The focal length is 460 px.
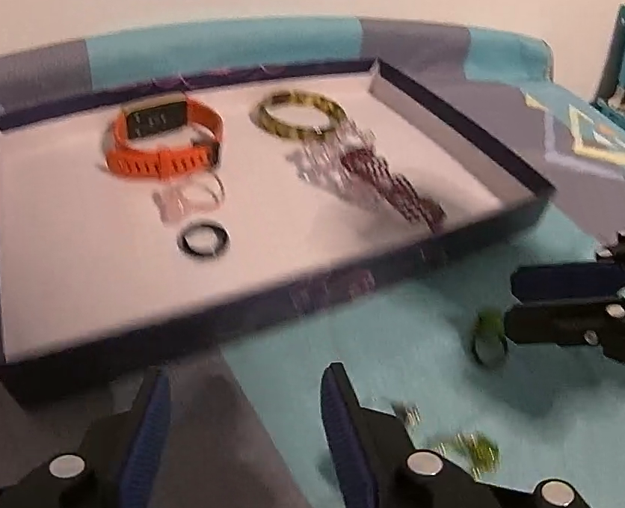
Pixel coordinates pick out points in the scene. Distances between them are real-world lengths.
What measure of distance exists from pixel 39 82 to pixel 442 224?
0.969 feet

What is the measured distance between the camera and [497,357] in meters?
0.193

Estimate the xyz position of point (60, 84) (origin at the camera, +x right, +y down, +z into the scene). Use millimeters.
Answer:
(-184, -129, 289)

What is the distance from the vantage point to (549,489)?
69 millimetres

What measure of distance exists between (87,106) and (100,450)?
24.2cm

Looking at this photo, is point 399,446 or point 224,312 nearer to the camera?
point 399,446

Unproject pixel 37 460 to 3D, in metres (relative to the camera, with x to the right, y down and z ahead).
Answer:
(-0.091, 0.071, 0.125)

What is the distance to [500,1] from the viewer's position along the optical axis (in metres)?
0.503

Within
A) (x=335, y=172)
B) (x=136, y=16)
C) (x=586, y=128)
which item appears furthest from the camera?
(x=586, y=128)

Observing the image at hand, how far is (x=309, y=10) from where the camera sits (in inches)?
15.24

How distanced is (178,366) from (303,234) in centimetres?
9.4

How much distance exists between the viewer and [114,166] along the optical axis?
0.233 meters

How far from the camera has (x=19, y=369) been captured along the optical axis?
0.122 m

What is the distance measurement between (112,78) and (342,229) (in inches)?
8.62

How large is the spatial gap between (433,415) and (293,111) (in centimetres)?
23.4

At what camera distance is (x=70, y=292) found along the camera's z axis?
6.98 inches

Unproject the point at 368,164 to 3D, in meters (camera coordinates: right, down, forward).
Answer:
(0.033, -0.051, 0.260)

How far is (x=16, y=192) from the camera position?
216mm

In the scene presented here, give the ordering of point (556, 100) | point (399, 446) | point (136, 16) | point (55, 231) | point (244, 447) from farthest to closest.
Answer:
1. point (556, 100)
2. point (136, 16)
3. point (55, 231)
4. point (244, 447)
5. point (399, 446)

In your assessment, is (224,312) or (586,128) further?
(586,128)

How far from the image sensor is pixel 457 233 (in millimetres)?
210

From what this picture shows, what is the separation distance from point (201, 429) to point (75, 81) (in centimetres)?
27.9

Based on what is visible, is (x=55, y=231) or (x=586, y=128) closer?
(x=55, y=231)
